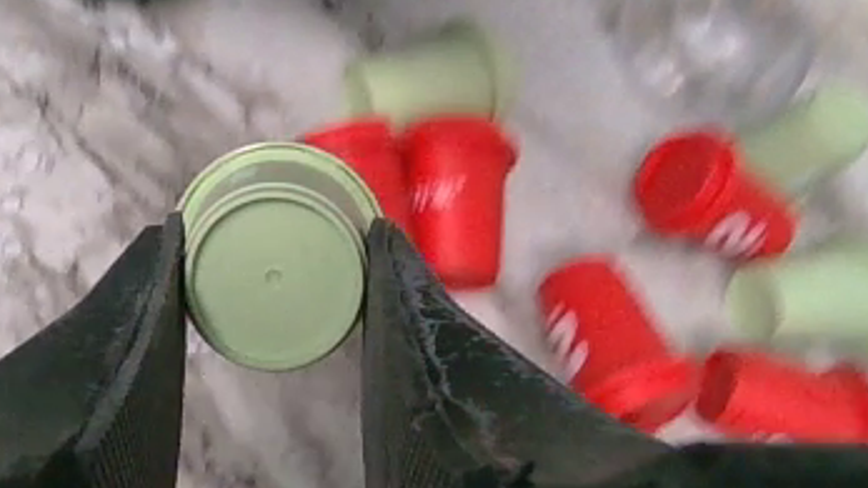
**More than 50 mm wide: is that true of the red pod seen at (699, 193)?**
No.

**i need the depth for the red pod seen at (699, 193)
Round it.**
29 cm.

